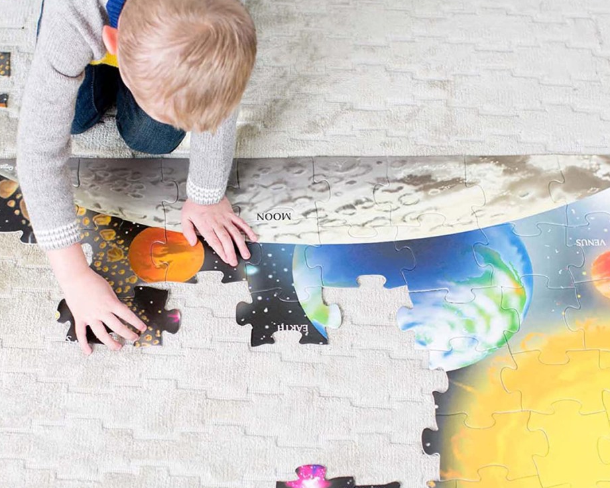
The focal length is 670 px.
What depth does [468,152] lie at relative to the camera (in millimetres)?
1230

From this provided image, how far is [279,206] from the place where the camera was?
117 cm

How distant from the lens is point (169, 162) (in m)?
1.20

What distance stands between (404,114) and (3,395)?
0.84m

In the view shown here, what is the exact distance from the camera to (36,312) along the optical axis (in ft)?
3.59

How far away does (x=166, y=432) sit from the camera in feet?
3.37

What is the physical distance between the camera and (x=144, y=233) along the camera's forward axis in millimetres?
1137

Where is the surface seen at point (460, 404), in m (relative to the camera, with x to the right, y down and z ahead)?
(0.24, 0.25, 1.04)

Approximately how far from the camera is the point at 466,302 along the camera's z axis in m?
1.10

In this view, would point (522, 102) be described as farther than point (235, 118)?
Yes

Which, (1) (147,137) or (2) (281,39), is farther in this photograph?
(2) (281,39)

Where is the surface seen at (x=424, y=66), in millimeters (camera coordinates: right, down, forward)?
(234, -347, 1306)

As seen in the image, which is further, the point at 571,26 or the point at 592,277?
the point at 571,26

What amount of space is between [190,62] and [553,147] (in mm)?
781

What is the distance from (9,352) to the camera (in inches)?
42.2

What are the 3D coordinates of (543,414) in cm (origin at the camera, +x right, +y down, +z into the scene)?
(37, 26, 103)

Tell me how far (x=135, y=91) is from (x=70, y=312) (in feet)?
1.54

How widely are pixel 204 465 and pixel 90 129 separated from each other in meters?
0.60

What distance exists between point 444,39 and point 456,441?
2.55 feet

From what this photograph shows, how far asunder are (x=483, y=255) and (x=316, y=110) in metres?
0.41

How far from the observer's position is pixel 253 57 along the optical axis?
2.47 ft
